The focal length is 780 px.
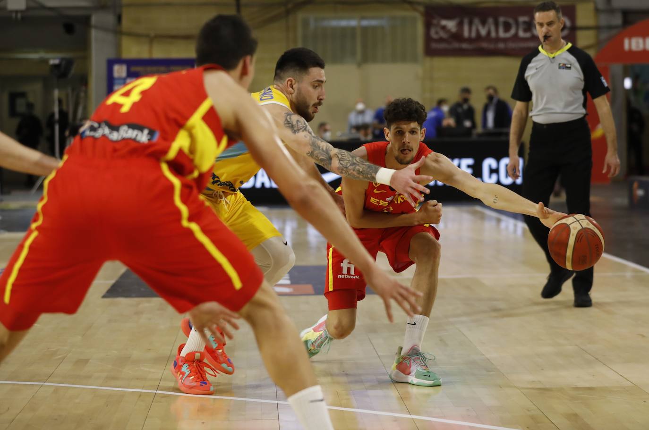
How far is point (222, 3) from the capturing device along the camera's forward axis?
19.1 meters

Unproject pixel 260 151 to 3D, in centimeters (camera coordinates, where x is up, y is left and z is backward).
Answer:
(18, 18, -220)

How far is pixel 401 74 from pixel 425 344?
51.7ft

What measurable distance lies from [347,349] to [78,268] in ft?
8.10

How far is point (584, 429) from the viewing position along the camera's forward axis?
10.1ft

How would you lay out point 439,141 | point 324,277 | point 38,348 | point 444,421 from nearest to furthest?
point 444,421
point 38,348
point 324,277
point 439,141

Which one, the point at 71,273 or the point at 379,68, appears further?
the point at 379,68

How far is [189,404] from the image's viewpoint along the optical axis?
345 cm

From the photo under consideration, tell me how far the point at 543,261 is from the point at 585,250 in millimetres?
3721

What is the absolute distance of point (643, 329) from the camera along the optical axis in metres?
4.85

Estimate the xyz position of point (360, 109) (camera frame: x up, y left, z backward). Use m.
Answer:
(2.45, -0.84, -18.05)

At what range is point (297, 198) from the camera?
2.21 m

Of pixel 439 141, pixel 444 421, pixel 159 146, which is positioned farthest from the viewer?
pixel 439 141

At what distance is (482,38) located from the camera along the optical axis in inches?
759

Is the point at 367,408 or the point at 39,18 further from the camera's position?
the point at 39,18

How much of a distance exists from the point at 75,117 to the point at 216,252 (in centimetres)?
1674

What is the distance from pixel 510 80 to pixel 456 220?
9.59m

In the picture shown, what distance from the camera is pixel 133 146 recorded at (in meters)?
2.16

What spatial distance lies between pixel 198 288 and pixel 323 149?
1.46 m

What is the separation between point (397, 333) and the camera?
15.9 feet

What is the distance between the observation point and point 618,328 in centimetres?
487

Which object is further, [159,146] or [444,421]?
[444,421]

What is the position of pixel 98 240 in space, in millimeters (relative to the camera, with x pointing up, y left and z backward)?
(-73, 633, -2168)
